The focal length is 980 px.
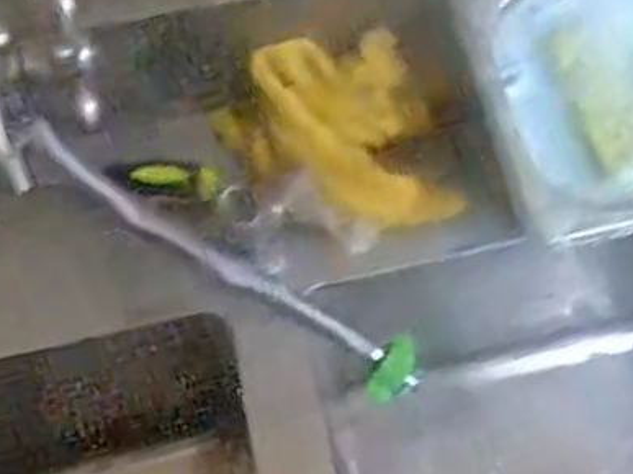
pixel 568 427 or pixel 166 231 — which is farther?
pixel 568 427

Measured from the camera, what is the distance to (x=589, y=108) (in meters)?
0.509

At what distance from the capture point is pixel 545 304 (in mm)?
866

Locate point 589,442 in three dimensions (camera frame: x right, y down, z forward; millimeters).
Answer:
(230, 173, 813)

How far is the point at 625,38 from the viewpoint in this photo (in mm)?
522

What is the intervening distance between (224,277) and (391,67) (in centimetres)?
15.1

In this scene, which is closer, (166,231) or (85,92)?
(85,92)

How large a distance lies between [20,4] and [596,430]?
0.567 m

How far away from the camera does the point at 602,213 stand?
467 mm

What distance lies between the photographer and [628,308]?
881 millimetres

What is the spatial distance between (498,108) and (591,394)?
0.400 meters

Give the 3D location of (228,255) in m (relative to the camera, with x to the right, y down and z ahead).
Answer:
(-0.050, 0.011, 0.555)

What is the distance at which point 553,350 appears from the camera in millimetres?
852

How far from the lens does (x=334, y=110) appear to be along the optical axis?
554 millimetres

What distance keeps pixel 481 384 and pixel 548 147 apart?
362mm

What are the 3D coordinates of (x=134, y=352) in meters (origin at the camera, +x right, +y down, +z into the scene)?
(-0.135, 0.086, 0.744)

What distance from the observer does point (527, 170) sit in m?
0.485

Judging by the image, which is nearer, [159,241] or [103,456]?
[159,241]

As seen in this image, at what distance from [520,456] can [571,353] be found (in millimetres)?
105

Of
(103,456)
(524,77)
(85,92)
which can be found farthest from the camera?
(103,456)

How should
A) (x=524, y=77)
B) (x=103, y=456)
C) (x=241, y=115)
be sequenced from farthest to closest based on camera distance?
(x=103, y=456) > (x=241, y=115) > (x=524, y=77)

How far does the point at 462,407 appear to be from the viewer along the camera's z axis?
825mm

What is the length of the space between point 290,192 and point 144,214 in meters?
0.081
